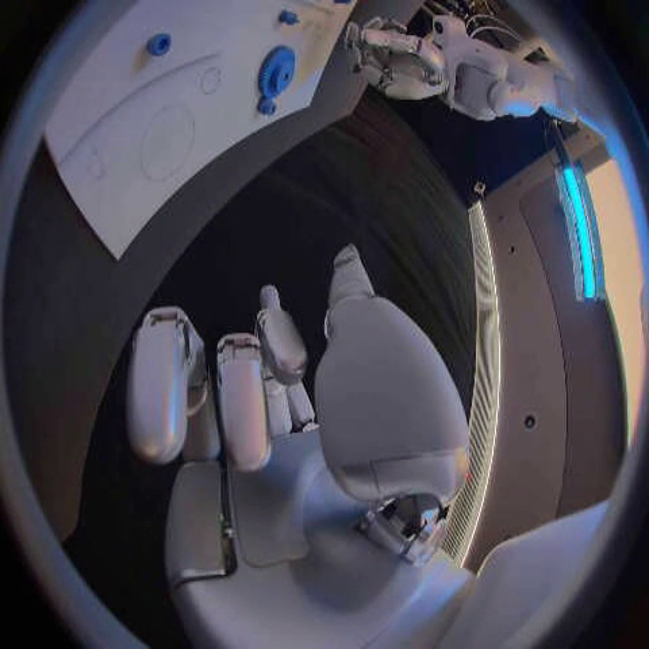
At what distance from the camera does the point at <245, 138> appear?
(A) 7.8 inches
(B) 11.5 inches

(A) 7.8 inches

At what distance from the camera does the point at <202, 198> appear?
(A) 7.9 inches
(B) 14.4 inches
(C) 2.3 inches
(D) 4.3 inches

(A) 7.9 inches

At what distance from the camera does the point at <215, 183> appear?
(A) 8.2 inches
(B) 4.1 inches
(C) 32.5 inches
(D) 16.3 inches

(A) 8.2 inches

